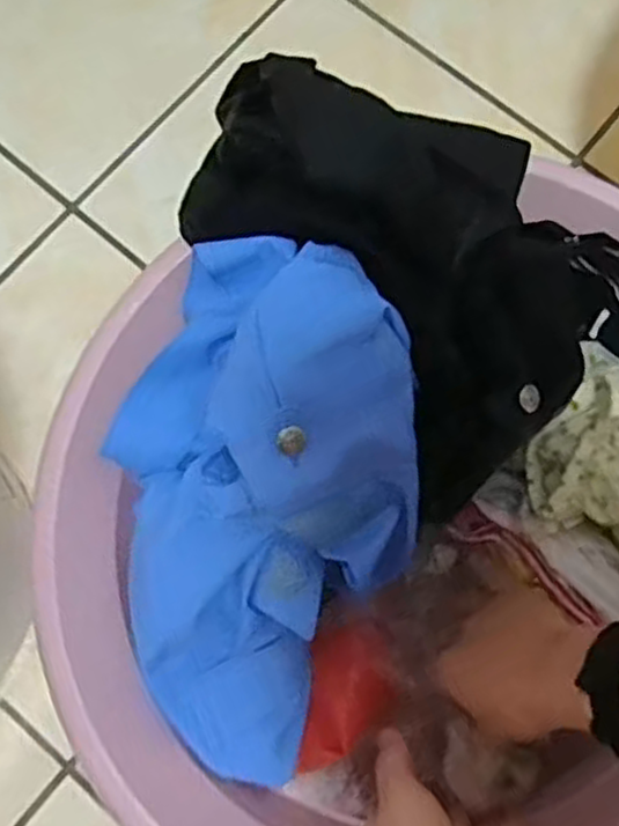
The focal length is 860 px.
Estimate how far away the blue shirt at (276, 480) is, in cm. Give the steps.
Edge pixels: (259, 236), (259, 787)
Physical span ≈ 30.3 cm
Span in pixels = 787 - 236 = 551 px
Depth = focal length × physical span / span in pixels = 860 × 30.3 / 551 = 47.3 cm
